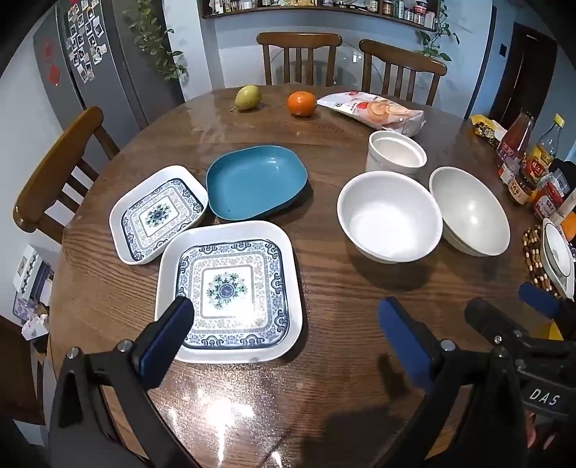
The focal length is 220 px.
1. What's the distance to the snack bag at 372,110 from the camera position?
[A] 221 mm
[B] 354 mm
[B] 354 mm
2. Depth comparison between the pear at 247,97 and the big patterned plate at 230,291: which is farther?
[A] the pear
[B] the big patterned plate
[A] the pear
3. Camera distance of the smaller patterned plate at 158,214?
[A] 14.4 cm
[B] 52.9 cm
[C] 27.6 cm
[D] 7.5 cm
[C] 27.6 cm
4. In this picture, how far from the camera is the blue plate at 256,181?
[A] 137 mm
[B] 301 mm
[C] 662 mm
[B] 301 mm
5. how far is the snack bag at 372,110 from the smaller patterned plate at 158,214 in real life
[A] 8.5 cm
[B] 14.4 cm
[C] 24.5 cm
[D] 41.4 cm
[D] 41.4 cm
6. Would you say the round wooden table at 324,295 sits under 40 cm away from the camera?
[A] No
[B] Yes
[B] Yes
